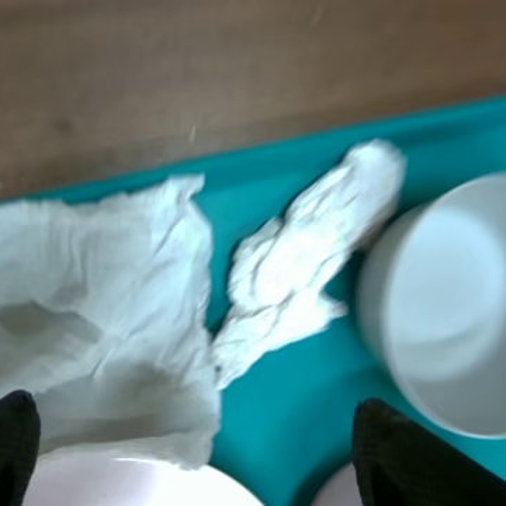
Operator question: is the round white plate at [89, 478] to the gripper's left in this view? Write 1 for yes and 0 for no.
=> 1
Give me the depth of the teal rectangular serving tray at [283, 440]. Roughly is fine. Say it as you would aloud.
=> Two hundred forty-one millimetres
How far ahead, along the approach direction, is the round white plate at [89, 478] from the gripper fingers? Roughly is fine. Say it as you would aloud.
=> Seventy-two millimetres
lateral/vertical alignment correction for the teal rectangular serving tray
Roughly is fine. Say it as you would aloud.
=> Right: forty-five millimetres / down: one hundred twenty-two millimetres
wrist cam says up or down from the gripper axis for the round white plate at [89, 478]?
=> Down
